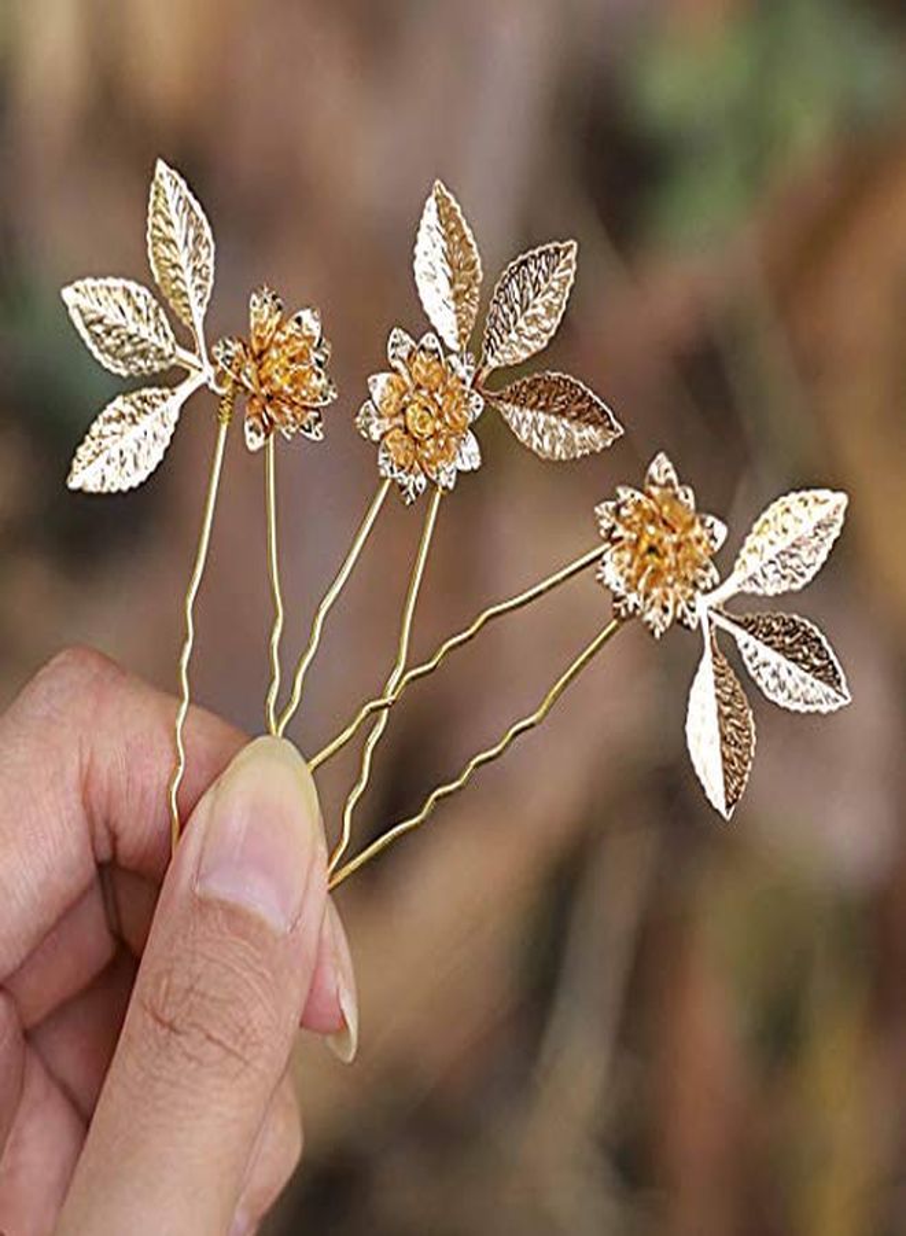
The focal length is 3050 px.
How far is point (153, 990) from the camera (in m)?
0.293
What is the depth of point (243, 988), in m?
0.291
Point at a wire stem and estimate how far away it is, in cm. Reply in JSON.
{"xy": [194, 595], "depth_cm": 32.6}
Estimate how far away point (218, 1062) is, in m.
0.289
